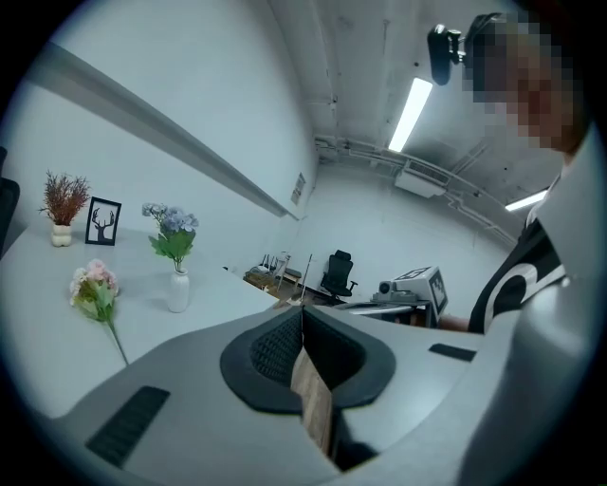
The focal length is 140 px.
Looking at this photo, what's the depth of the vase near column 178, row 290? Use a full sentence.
From where the picture was taken, the vase near column 178, row 290 is about 309 millimeters away.
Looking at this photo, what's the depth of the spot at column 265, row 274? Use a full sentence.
From where the picture was taken, the spot at column 265, row 274 is about 2190 millimeters away.
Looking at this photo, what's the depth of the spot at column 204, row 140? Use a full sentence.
From where the picture was taken, the spot at column 204, row 140 is about 769 millimeters away.
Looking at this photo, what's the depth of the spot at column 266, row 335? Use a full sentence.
From where the picture was taken, the spot at column 266, row 335 is about 69 millimeters away.
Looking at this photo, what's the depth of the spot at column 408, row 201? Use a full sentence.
From where the picture was taken, the spot at column 408, row 201 is about 2760 millimeters away.
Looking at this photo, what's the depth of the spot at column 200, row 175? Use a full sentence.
From where the picture was taken, the spot at column 200, row 175 is about 992 millimeters away.
